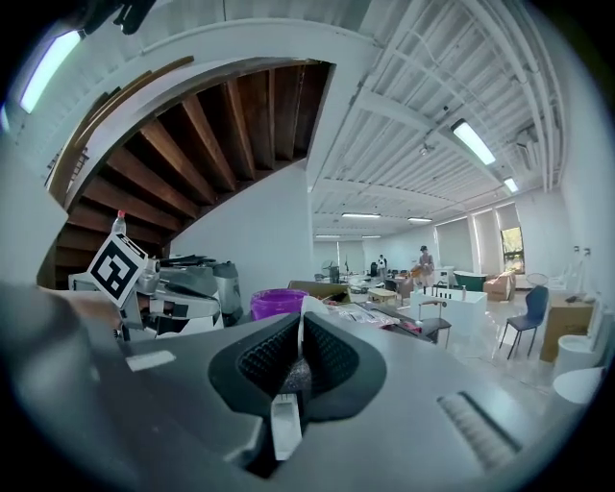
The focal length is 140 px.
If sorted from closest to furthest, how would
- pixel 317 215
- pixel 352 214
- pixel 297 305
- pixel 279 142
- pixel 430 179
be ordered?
pixel 297 305
pixel 279 142
pixel 430 179
pixel 352 214
pixel 317 215

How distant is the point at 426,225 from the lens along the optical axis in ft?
13.211

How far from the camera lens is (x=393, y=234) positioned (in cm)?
452.8

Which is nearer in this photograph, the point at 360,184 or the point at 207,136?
the point at 207,136

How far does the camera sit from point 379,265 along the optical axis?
14.197 ft

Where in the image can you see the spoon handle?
(285, 424)

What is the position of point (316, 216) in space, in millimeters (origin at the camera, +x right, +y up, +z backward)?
(339, 695, -4137)

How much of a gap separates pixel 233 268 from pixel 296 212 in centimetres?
97.9

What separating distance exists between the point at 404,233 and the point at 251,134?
16.667 feet

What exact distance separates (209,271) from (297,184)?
1.526 meters

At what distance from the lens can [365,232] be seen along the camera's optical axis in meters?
4.394

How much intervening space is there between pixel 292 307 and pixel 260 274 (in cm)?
135.7

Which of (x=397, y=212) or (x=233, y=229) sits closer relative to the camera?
(x=233, y=229)

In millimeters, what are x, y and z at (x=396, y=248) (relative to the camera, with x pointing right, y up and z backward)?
(3037, -256, -4345)

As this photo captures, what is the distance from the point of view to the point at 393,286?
359.5 cm

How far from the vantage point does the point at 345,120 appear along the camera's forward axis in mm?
1080

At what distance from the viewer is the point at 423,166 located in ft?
6.240

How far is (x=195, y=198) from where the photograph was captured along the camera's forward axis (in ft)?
4.183
